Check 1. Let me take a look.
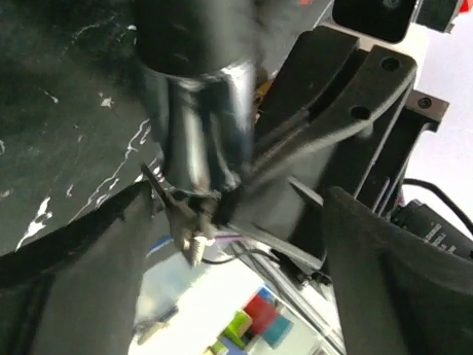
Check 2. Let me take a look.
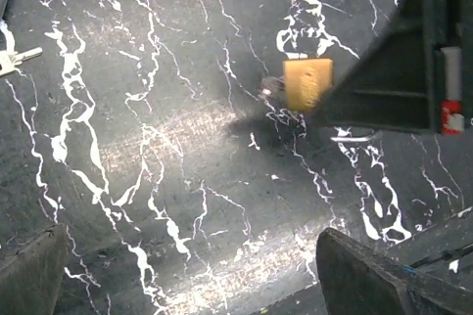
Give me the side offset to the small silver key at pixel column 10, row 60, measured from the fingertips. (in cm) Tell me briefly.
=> From here, 14.6 cm left.
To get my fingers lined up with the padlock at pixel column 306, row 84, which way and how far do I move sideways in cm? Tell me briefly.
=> Around 7.6 cm right.
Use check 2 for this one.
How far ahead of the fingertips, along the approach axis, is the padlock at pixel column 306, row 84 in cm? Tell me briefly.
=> 15.3 cm along the approach axis.
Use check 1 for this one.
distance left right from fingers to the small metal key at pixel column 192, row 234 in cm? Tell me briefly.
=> That's 1.2 cm left.
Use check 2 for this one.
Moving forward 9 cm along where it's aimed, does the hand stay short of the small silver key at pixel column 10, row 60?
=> yes
